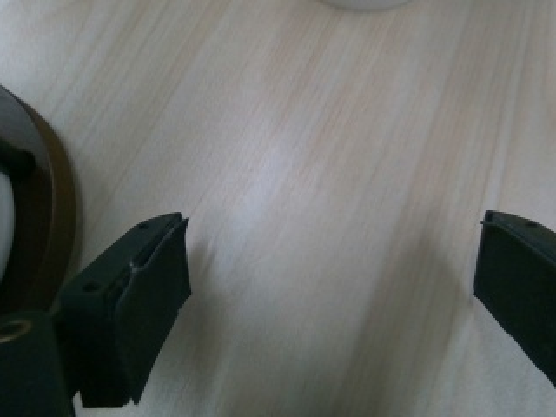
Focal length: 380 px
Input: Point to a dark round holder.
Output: (58, 198)
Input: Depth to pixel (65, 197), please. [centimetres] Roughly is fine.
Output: 11 centimeters.
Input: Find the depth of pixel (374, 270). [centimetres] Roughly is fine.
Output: 11 centimeters.
